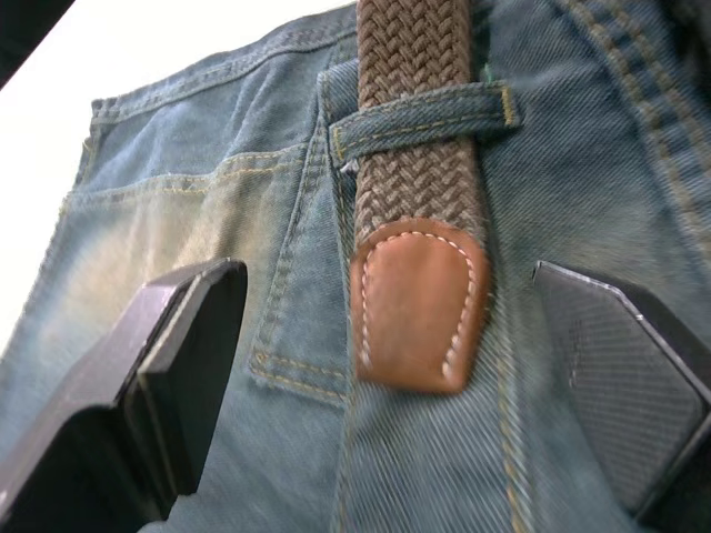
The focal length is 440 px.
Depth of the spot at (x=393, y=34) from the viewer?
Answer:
13.1 cm.
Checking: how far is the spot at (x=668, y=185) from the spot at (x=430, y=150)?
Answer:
5.7 cm.
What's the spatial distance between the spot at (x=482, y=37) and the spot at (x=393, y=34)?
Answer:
2.7 cm.
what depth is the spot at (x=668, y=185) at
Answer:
9.9 cm.
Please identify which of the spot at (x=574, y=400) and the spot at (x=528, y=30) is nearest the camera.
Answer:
The spot at (x=574, y=400).
